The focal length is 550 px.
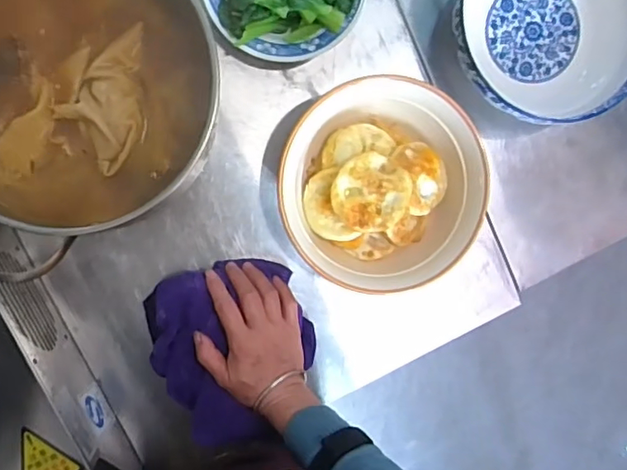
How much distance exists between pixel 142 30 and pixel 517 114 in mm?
385

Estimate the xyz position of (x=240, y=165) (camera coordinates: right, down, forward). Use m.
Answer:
(-0.081, -0.075, 0.605)

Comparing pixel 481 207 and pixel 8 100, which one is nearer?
pixel 8 100

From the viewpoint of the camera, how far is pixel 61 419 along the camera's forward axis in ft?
1.553

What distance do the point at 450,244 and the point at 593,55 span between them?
278 millimetres

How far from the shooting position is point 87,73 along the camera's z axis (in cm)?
49.9

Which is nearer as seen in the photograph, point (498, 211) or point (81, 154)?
point (81, 154)

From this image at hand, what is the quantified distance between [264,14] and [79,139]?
214 millimetres

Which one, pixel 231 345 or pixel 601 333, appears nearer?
pixel 231 345

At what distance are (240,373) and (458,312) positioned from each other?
30.9cm

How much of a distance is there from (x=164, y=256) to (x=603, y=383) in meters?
1.404

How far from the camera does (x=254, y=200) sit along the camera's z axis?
0.617 metres

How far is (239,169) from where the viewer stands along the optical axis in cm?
60.4

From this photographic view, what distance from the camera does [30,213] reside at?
1.650 ft

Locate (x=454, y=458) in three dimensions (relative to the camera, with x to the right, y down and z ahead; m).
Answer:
(0.388, 0.619, 1.493)

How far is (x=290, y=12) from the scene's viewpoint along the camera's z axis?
572 millimetres

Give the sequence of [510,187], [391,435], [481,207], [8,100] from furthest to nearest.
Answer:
[391,435]
[510,187]
[481,207]
[8,100]

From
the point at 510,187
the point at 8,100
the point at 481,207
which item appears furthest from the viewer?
the point at 510,187

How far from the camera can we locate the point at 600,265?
1551 millimetres

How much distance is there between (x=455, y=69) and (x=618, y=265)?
1.140 m

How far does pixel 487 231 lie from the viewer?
66.6 centimetres

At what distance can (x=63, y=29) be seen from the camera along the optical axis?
506mm

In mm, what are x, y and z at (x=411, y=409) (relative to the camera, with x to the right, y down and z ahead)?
(268, 480, 1489)
